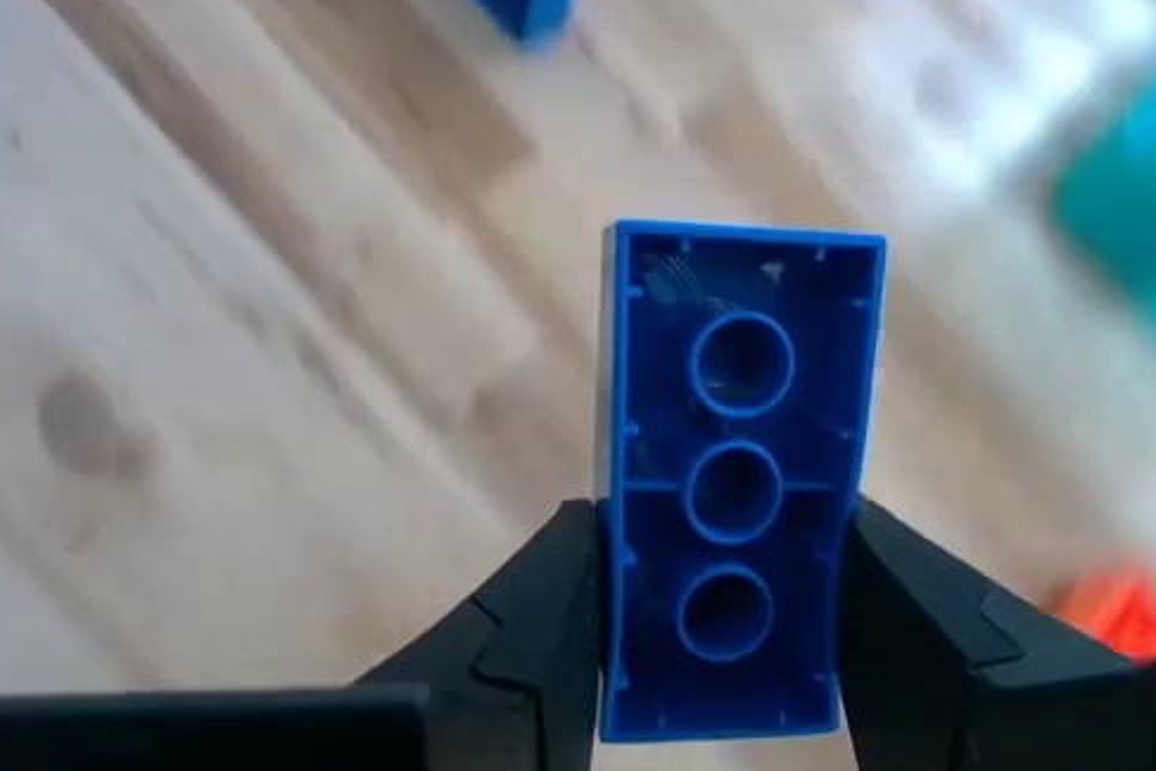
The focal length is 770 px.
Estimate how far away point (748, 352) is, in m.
0.09
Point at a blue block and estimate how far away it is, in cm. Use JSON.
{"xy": [739, 302], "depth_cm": 9.4}
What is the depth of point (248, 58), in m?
0.23
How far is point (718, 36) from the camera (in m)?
0.28
